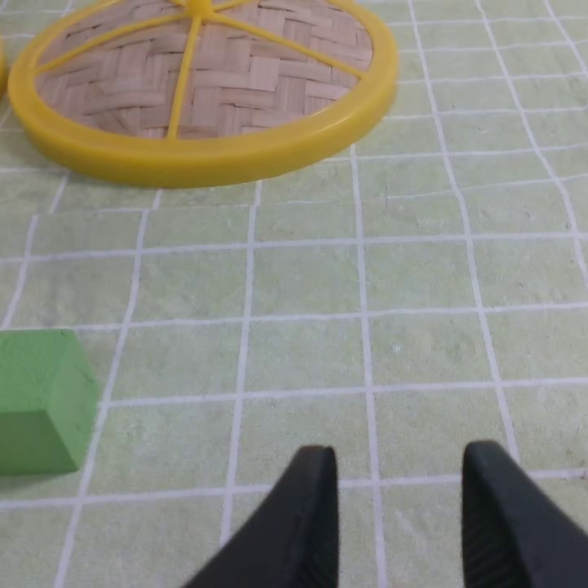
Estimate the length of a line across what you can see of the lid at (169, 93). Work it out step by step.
Real span ~ 20.1 cm
Edges: (9, 93), (394, 93)
Span in pixels = 394 - 9 = 385 px
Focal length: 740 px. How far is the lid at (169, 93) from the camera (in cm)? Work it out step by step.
Depth = focal length * real span / span in pixels = 740 * 20.1 / 385 = 38.6 cm
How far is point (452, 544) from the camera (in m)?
0.22
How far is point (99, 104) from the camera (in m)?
0.36
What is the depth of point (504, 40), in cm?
46.3
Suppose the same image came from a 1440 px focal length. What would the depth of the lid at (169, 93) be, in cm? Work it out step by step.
Depth = focal length * real span / span in pixels = 1440 * 20.1 / 385 = 75.2 cm
